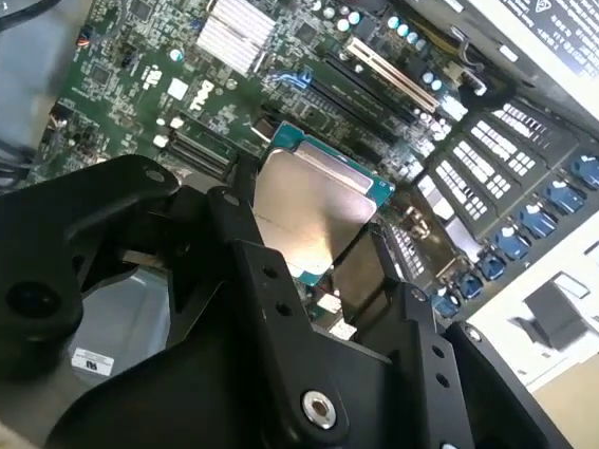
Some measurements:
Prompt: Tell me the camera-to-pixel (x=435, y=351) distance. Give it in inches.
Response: 3.7 inches.

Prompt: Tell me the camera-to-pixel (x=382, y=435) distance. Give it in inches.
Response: 2.8 inches.

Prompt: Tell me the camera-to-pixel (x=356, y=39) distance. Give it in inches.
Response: 11.7 inches.

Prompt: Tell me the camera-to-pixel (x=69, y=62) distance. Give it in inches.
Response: 12.5 inches.

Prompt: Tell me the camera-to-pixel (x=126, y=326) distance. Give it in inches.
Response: 14.3 inches.

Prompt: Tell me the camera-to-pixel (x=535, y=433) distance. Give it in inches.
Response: 3.4 inches.

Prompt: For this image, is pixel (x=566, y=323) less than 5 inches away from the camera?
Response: No.

